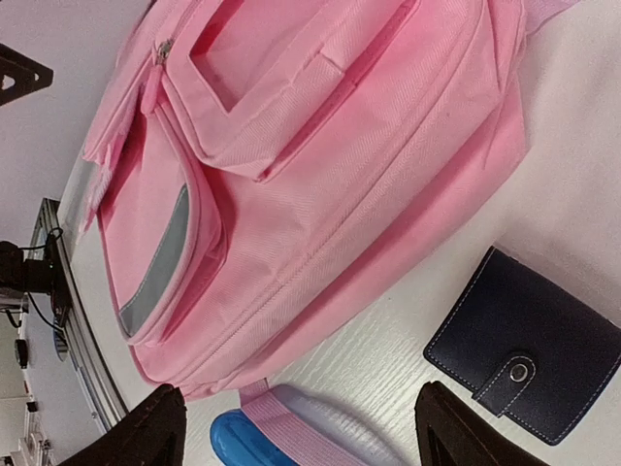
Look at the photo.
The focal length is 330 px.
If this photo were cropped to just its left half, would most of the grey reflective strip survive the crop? yes
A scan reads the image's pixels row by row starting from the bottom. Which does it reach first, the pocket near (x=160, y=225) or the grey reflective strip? the grey reflective strip
